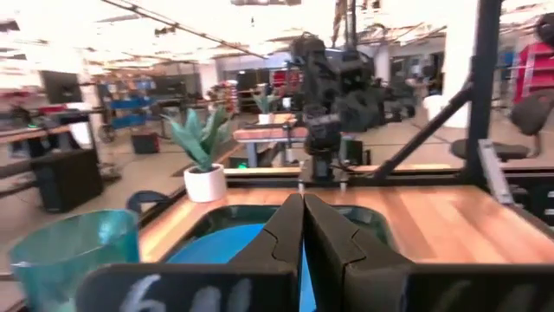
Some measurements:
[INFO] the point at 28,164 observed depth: 120 inches
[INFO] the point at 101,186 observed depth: 139 inches
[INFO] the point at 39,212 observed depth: 122 inches
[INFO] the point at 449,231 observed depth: 19 inches
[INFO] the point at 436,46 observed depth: 176 inches
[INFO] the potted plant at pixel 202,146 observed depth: 27 inches
